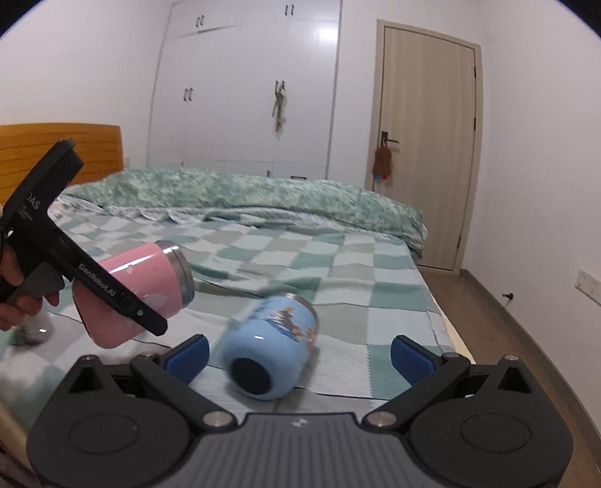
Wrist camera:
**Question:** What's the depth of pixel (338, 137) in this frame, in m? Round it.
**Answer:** About 2.05 meters from the camera.

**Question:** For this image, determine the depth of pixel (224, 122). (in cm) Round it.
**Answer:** Somewhere near 214 centimeters.

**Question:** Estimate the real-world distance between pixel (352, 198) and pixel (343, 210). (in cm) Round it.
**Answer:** Approximately 9 centimeters.

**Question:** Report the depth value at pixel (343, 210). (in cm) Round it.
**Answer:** Pixel (343, 210) sits about 102 centimeters away.

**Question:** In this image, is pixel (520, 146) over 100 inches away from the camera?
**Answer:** No.

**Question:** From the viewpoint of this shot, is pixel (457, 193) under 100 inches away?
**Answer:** Yes.

